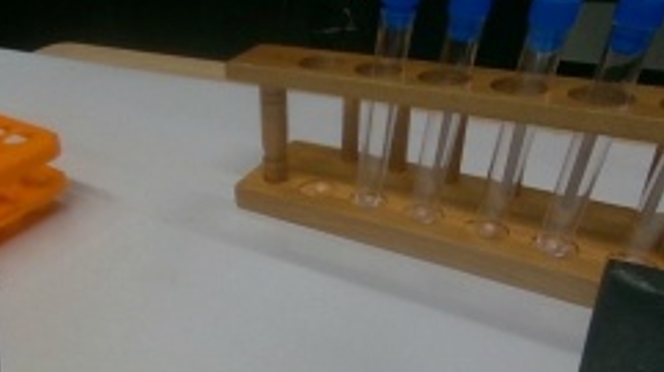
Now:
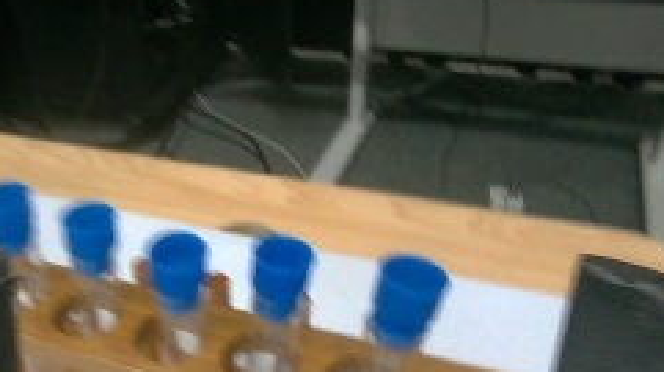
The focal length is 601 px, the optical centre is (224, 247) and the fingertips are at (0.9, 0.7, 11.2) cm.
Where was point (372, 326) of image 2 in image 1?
out of view
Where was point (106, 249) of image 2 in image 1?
[482, 10]
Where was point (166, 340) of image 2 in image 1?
[520, 84]
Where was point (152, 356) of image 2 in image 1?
[510, 91]
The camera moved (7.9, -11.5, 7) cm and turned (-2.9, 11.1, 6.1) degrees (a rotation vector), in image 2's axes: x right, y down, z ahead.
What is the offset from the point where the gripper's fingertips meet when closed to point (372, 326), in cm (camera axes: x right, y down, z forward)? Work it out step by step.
In image 1: out of view, so can't triangulate
Estimated depth: about 14.8 cm
Right of the camera = (x - centre x) * depth / focal length = (372 - 224) * 14.8 / 601 = 3.6 cm
Down from the camera = (y - centre y) * depth / focal length = (326 - 247) * 14.8 / 601 = 1.9 cm
Offset = (right, down, depth) - fingertips = (3.6, 1.9, 14.8) - (0.9, 0.7, 11.2) = (2.7, 1.2, 3.6) cm
Between the fingers? no
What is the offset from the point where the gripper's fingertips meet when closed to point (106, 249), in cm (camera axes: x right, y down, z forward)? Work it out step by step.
In image 1: (482, 10)
Lens distortion: small
With the camera's turn undone = (482, 10) rotated by (2.9, -11.1, -6.1) degrees = (331, -30)
Disparity in y = -30 - 249 = -279 px
Pixels from centre = -30 - 247 = -277 px
Depth = (focal length * move down - pixels from centre * move ahead) / disparity = (601 * (-11.5) - (-277) * 7) / (-279) = (-6911.5 - (-1939)) / (-279) = -4972.5 / (-279) = 17.8 cm
Right of the camera = (x - centre x) * depth / focal length = (106 - 224) * 17.8 / 601 = -3.5 cm
Down from the camera = (y - centre y) * depth / focal length = (249 - 247) * 17.8 / 601 = 0.1 cm
Offset = (right, down, depth) - fingertips = (-3.5, 0.1, 17.8) - (0.9, 0.7, 11.2) = (-4.4, -0.6, 6.6) cm
Between the fingers? no
